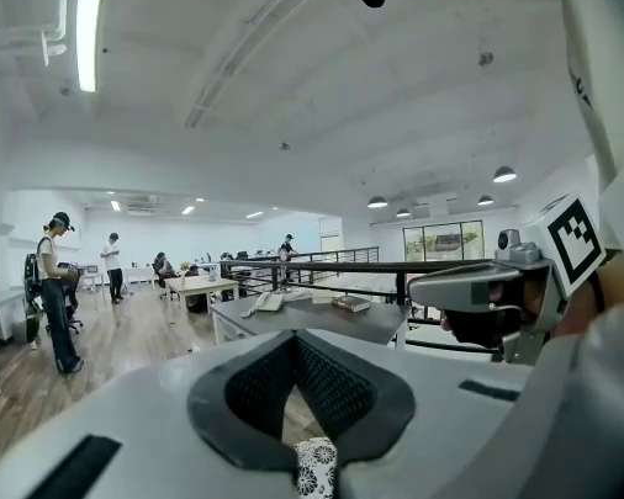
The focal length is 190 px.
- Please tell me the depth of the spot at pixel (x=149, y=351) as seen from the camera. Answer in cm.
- About 158.4 centimeters.
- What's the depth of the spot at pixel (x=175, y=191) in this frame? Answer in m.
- About 2.381 meters.
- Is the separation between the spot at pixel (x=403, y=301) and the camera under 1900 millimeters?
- Yep.
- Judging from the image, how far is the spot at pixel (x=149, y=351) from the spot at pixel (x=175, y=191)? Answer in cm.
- About 232.5 centimeters.
